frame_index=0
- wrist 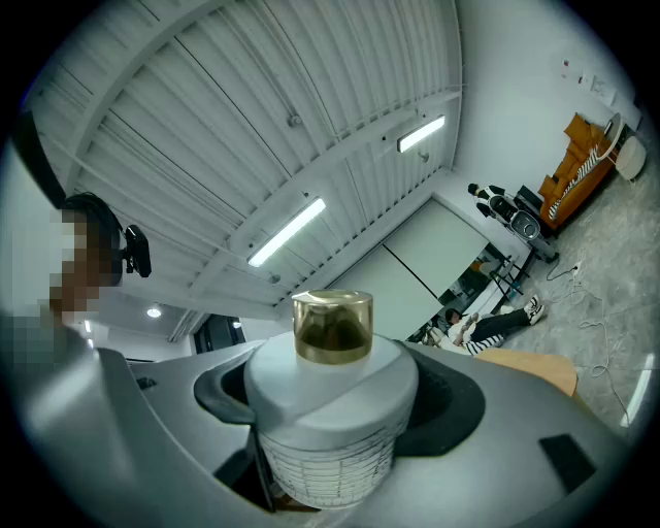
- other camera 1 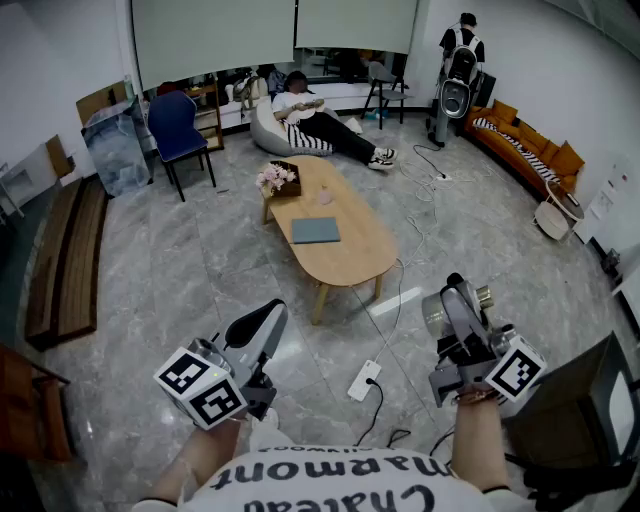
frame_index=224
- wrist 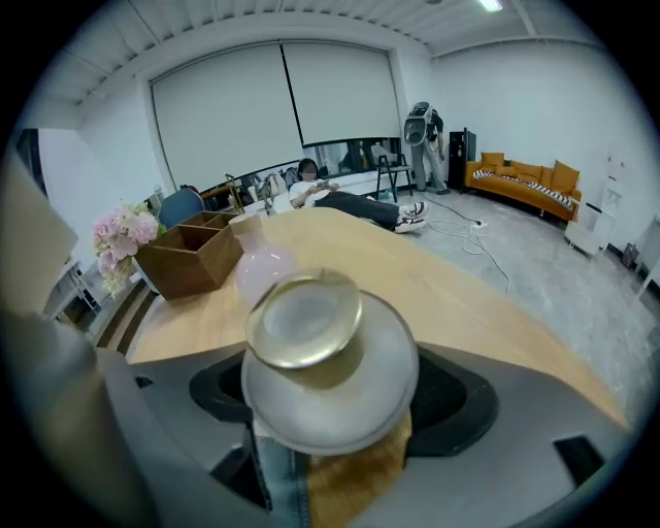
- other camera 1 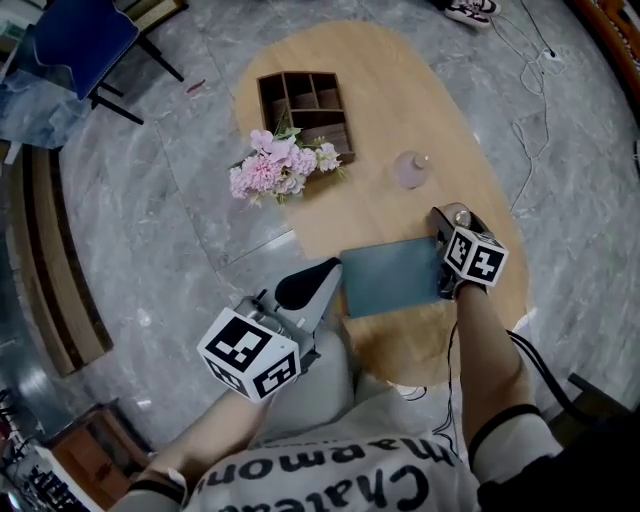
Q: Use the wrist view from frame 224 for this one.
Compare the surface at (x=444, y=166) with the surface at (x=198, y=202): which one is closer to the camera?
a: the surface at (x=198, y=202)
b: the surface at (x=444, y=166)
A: a
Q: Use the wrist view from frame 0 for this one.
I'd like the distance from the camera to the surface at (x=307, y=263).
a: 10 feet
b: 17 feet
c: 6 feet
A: a
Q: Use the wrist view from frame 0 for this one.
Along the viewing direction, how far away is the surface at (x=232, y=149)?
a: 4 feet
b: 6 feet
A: a
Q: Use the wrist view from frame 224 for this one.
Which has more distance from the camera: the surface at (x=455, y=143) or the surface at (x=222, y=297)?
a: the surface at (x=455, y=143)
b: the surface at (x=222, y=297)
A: a
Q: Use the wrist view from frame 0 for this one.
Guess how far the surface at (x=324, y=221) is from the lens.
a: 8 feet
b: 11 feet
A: a
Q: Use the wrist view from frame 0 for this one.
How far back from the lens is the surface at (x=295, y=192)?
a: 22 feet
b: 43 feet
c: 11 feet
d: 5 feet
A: d
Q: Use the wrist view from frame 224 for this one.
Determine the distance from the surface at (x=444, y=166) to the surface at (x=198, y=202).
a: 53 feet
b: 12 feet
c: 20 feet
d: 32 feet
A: b
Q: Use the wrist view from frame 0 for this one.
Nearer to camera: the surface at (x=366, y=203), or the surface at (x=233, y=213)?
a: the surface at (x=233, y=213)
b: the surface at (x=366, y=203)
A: a
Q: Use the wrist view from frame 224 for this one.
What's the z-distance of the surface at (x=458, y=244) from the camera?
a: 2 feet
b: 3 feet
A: b
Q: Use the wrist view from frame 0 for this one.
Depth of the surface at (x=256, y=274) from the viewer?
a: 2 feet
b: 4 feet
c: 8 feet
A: c
